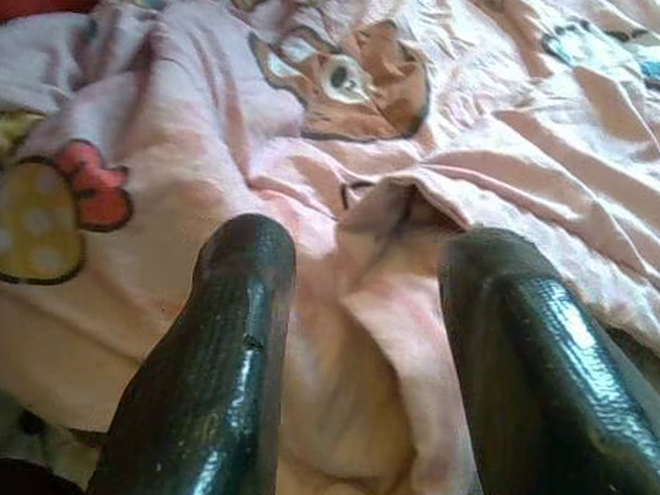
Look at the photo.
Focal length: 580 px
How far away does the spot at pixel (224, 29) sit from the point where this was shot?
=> The depth is 46.9 cm.
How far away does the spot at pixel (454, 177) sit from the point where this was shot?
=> The depth is 36.0 cm.
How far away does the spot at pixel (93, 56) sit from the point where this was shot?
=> The depth is 39.0 cm.
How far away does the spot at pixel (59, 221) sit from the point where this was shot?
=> The depth is 28.8 cm.
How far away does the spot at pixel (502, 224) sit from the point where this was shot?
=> The depth is 32.6 cm.
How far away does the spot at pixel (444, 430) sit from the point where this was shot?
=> The depth is 25.6 cm.
